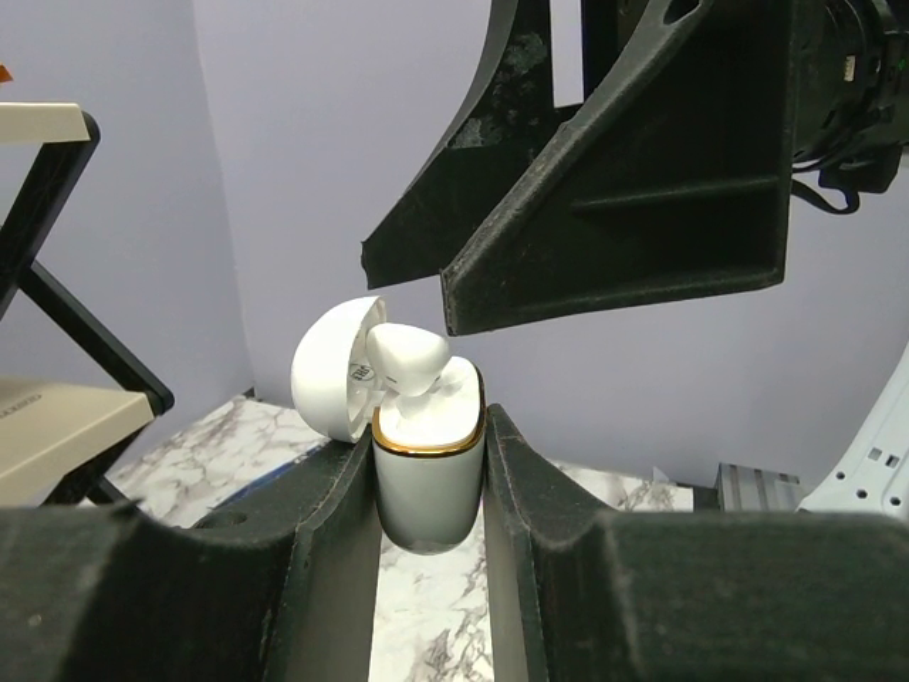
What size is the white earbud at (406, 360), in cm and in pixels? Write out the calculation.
Actual size ≈ 1.6 cm
Edge pixels: (366, 347), (441, 371)
Size in pixels = √((441 − 366)² + (371 − 347)²) = 79 px
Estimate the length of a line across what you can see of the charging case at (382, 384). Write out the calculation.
Actual size ≈ 5.0 cm
Edge pixels: (330, 311), (477, 514)
Size in pixels = √((477 − 330)² + (514 − 311)²) = 251 px
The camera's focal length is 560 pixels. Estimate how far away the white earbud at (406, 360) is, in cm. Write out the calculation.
Depth = focal length × actual size / size in pixels = 560 × 1.6 / 79 = 11.3 cm
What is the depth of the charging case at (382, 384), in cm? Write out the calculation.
Depth = focal length × actual size / size in pixels = 560 × 5.0 / 251 = 11.2 cm
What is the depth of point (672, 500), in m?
0.667
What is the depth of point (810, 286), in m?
0.600
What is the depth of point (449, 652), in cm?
47.7
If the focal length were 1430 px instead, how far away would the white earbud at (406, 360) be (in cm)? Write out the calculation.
Depth = focal length × actual size / size in pixels = 1430 × 1.6 / 79 = 29.0 cm
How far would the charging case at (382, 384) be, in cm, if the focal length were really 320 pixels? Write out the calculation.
Depth = focal length × actual size / size in pixels = 320 × 5.0 / 251 = 6.4 cm
